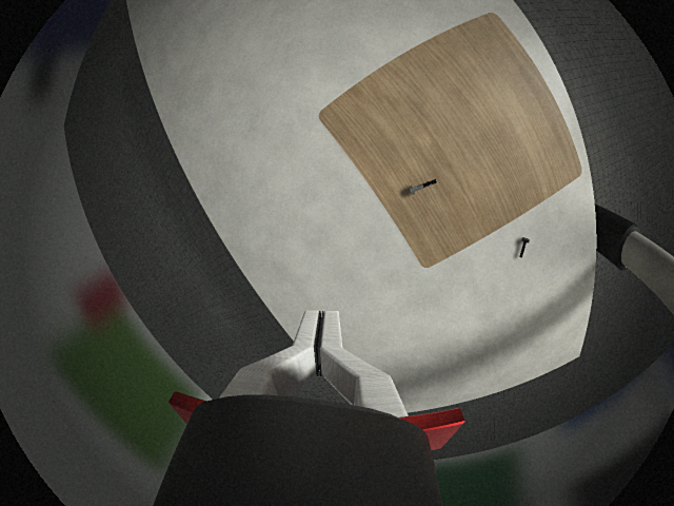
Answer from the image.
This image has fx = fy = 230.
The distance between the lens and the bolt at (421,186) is 10 in.
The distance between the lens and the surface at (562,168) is 8 in.
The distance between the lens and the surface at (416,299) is 13 in.
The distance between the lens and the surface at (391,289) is 13 in.
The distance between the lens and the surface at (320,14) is 7 in.
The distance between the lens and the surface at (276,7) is 7 in.
